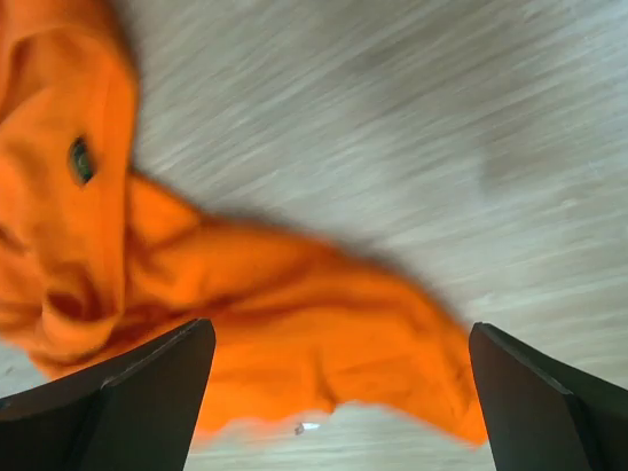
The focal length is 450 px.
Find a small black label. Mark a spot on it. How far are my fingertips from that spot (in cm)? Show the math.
Where the fingertips would meet: pixel (338, 328), depth ≈ 14.9 cm
Small black label: pixel (81, 161), depth ≈ 21.4 cm
Forward = object depth - fingertip depth = 21.4 - 14.9 = 6.5 cm
Right of the fingertips ≈ -12.5 cm
Down from the fingertips ≈ -7.3 cm
Distance = √(forward² + right² + down²) = √(6.5² + (-12.5)² + (-7.3)²) = 15.9 cm
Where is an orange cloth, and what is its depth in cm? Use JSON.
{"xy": [96, 266], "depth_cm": 24.5}
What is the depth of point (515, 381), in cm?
10.8
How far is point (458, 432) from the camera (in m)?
0.267
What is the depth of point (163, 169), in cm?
21.9
